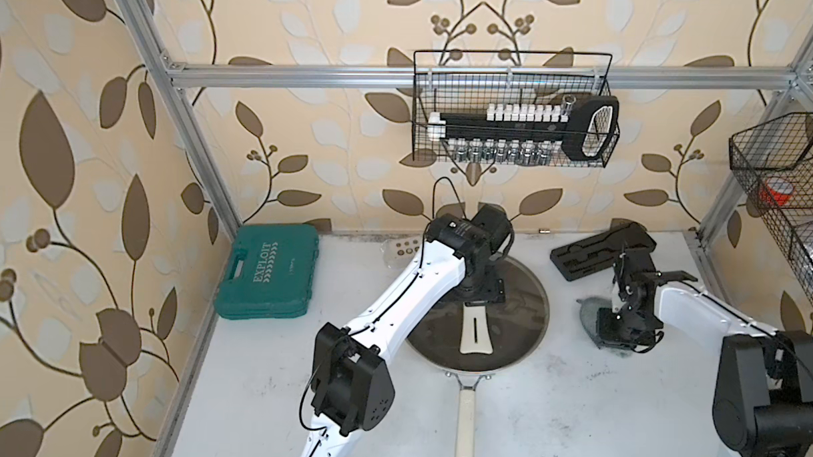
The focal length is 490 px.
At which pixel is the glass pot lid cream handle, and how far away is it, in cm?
(468, 337), 87.0 cm
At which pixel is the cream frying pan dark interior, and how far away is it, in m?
(466, 373), 0.910 m
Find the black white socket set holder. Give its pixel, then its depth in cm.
(506, 134), 87.2 cm
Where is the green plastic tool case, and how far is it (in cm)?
(274, 268), 109.2 cm
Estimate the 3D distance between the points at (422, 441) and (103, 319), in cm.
56.8
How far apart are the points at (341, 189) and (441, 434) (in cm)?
60.8
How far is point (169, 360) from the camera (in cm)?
98.1
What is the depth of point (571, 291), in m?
1.13
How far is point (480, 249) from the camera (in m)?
0.68
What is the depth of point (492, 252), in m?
0.77
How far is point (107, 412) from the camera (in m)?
0.80
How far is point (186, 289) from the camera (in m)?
1.03
